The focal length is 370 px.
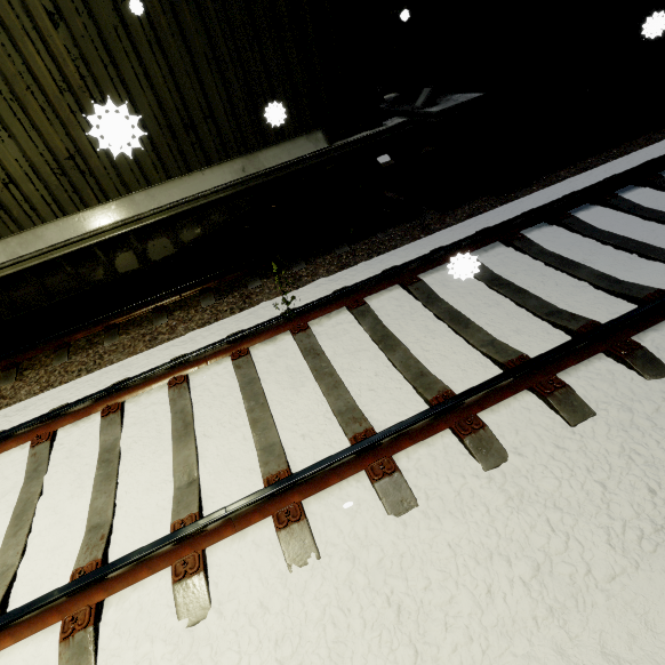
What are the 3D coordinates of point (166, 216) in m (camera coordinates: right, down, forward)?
(-2.26, -1.57, 4.91)

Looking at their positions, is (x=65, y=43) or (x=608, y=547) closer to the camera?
(x=608, y=547)

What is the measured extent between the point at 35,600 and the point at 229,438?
1.66 meters

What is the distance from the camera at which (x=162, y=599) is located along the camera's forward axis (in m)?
2.42

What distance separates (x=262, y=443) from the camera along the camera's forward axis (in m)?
3.26

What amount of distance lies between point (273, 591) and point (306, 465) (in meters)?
0.89

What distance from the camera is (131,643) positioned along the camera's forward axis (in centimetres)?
227

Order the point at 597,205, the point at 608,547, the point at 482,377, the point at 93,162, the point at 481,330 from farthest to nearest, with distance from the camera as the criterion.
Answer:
the point at 597,205
the point at 93,162
the point at 481,330
the point at 482,377
the point at 608,547

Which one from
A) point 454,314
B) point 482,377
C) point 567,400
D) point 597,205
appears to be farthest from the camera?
point 597,205

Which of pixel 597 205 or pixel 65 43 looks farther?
pixel 597 205

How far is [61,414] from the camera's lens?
3.93 metres

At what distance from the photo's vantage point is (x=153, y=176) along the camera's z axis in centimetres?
483

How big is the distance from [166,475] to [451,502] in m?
2.44

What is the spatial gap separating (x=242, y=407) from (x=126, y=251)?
3077 mm

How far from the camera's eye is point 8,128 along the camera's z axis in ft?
13.3

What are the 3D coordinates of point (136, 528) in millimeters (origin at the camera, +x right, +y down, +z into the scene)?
(-1590, 1591, 2893)

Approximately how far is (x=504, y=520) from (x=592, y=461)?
78 centimetres

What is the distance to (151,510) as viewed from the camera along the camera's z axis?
3.00 m

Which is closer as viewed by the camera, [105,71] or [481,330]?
[481,330]

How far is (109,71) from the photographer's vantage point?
4.12 meters

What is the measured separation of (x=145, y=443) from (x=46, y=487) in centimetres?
100

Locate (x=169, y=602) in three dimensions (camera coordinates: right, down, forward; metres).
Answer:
(-1.10, 1.82, 2.41)

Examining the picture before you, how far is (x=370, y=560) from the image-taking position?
239 centimetres
